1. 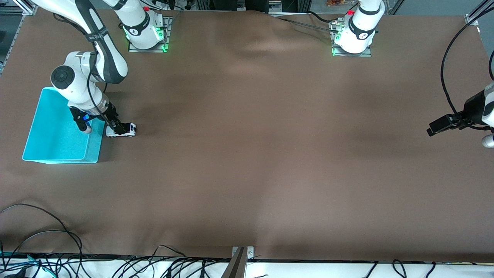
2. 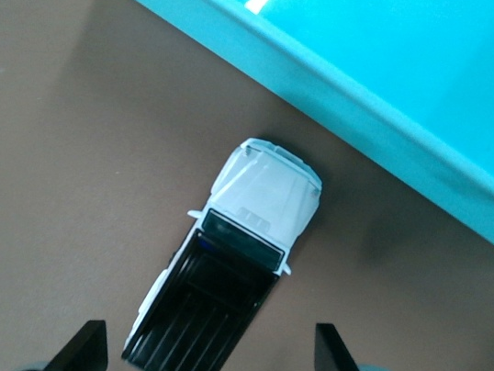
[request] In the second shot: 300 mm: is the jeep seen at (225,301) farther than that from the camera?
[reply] No
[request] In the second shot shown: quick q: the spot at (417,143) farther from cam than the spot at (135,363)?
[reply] No
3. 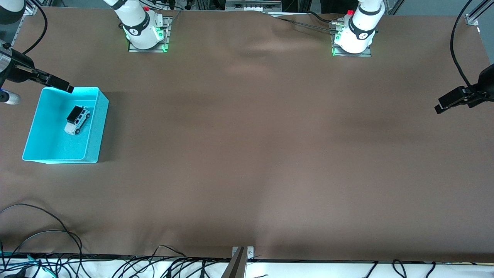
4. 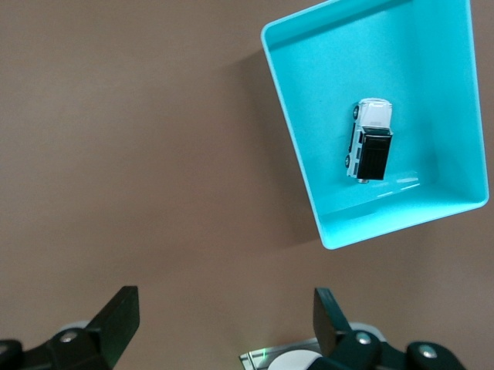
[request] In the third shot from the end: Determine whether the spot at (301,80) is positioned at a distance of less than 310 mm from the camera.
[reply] Yes
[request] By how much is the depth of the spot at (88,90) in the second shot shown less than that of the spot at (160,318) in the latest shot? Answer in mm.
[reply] 412 mm
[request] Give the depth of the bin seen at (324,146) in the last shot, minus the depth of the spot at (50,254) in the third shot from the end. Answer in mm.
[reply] 296 mm
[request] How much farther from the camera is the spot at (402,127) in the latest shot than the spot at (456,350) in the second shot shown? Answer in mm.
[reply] 279 mm
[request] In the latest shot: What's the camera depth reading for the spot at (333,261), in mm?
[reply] 563 mm
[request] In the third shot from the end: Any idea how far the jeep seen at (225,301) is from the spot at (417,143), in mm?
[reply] 100 mm
